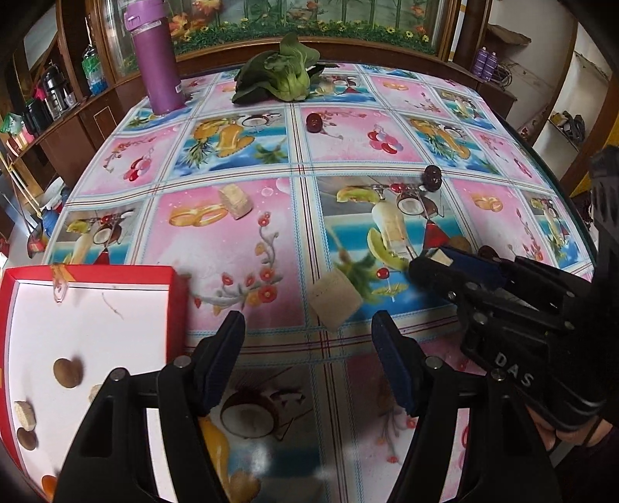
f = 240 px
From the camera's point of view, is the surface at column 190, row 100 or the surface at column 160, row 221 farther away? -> the surface at column 190, row 100
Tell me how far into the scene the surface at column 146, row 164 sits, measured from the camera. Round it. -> 9 in
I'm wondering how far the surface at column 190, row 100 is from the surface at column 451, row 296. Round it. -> 18 in
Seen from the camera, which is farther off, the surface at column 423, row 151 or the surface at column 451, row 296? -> the surface at column 423, row 151
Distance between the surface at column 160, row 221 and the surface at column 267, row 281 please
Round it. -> 4 in
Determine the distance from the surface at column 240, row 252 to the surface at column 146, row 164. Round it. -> 7 in
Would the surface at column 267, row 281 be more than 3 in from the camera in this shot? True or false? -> true
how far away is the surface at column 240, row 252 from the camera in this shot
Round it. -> 6 in
